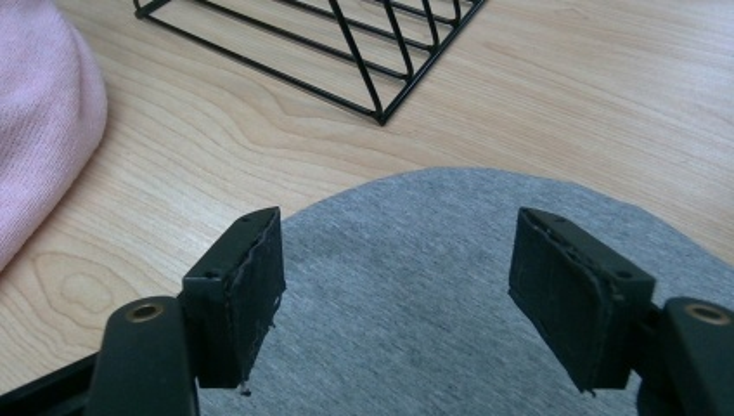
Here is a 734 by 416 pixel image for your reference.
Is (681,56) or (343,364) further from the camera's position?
(681,56)

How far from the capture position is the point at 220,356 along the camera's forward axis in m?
0.068

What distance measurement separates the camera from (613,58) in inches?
8.60

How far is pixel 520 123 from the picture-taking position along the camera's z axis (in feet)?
0.631

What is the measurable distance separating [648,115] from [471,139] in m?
0.095

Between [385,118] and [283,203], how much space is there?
6.8 centimetres

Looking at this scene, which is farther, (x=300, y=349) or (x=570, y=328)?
(x=300, y=349)

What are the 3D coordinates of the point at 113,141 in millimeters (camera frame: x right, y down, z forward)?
(-129, -34, 191)

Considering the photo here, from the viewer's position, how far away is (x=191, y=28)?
241 mm

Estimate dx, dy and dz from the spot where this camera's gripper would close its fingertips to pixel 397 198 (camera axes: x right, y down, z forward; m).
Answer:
(0.004, -0.010, 0.047)

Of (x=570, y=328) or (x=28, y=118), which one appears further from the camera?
(x=28, y=118)

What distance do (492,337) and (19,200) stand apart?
202 millimetres

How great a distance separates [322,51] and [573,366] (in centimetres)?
20.8

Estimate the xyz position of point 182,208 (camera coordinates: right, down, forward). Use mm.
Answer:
(-83, 1, 169)

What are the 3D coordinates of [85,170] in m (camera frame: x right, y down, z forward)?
(-0.136, -0.018, 0.181)

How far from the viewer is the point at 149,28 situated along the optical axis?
243mm

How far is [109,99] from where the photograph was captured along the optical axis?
0.207 m

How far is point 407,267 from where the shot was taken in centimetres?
14.6

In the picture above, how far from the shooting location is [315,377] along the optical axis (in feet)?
0.418

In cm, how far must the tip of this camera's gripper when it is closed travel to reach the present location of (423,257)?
4.0

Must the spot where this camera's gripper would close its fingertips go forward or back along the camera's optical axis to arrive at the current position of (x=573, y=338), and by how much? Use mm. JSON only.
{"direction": "back", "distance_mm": 39}

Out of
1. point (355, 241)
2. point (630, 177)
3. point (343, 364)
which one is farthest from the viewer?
point (630, 177)

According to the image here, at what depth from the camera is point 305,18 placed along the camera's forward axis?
0.244m

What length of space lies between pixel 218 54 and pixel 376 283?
174mm

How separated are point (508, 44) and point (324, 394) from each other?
0.705 ft

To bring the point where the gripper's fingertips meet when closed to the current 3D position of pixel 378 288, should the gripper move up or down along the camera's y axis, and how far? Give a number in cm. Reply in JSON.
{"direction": "down", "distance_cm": 2.4}

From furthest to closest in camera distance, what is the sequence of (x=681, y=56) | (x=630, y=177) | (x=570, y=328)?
(x=681, y=56) > (x=630, y=177) > (x=570, y=328)
